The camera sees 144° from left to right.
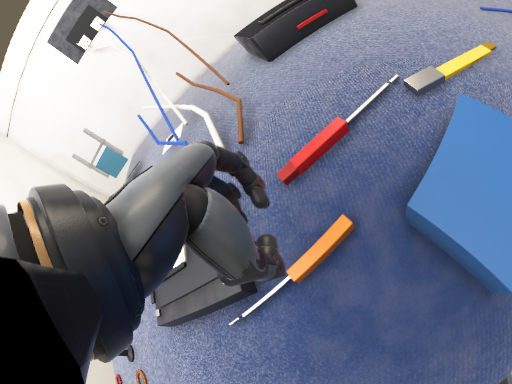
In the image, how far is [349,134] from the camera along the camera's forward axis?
34.6 centimetres

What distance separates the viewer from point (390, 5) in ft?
1.390

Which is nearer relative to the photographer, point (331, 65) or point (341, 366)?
point (341, 366)

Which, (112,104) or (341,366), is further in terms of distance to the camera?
(112,104)

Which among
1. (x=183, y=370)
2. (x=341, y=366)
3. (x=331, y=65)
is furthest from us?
(x=331, y=65)

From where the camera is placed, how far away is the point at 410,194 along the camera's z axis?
9.32 inches

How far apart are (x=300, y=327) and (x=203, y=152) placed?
281 mm

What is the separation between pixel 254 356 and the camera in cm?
26.5

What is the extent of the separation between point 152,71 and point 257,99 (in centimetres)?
108.9

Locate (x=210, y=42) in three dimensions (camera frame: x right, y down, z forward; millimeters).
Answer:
(-320, -1053, 1137)

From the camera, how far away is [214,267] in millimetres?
97

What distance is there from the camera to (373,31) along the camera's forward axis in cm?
42.1

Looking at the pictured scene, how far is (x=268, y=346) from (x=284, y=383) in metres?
0.072

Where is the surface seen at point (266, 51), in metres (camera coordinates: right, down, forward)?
(0.040, -0.533, 0.643)

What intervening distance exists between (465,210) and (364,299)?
171mm

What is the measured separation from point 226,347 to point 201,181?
0.360 m

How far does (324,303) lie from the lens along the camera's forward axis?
0.821 ft

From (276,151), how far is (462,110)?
0.376m

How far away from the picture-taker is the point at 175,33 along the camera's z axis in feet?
3.318

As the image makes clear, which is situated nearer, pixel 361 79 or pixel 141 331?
pixel 361 79

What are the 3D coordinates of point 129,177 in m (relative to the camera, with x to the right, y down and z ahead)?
(-0.821, -0.094, 1.142)

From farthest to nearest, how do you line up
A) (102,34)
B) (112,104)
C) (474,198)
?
(112,104), (102,34), (474,198)

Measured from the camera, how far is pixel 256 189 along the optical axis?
0.177 metres
